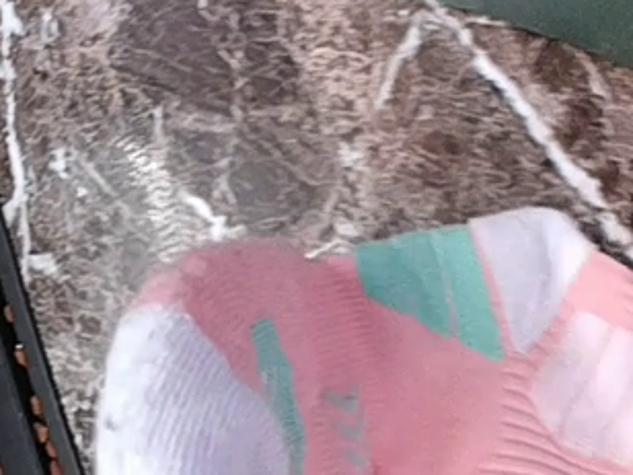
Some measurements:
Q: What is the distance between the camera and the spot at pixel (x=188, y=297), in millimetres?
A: About 102 mm from the camera.
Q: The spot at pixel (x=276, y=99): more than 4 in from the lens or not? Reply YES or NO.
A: YES.
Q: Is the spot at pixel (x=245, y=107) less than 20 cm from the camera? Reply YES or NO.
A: NO.
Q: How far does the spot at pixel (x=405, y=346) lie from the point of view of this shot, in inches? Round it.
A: Around 8 in.
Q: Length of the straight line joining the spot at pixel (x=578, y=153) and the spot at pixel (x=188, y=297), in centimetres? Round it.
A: They're about 17 cm apart.
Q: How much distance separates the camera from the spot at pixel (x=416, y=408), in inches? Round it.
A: 8 in or so.
